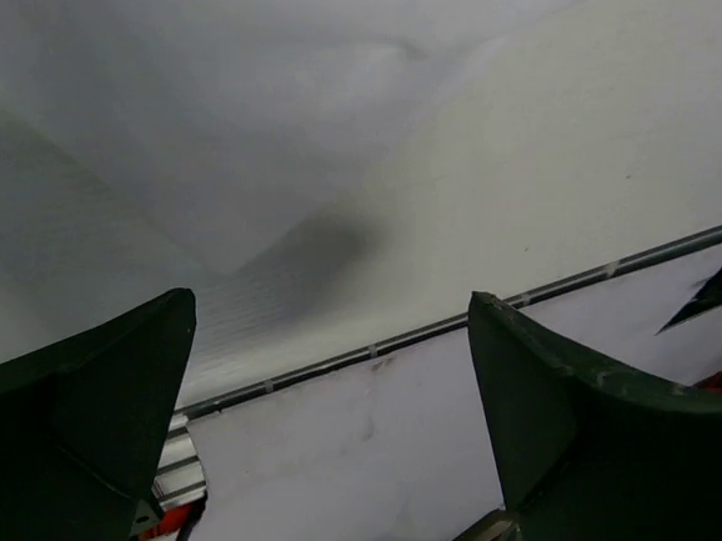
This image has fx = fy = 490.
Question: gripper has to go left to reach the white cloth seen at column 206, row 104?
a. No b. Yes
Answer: b

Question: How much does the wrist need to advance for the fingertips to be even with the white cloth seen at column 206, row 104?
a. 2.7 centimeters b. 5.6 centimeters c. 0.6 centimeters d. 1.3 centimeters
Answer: a

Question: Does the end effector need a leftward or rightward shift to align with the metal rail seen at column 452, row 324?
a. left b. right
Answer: b

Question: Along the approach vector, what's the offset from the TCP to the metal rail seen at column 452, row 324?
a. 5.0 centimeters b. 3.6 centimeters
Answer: a

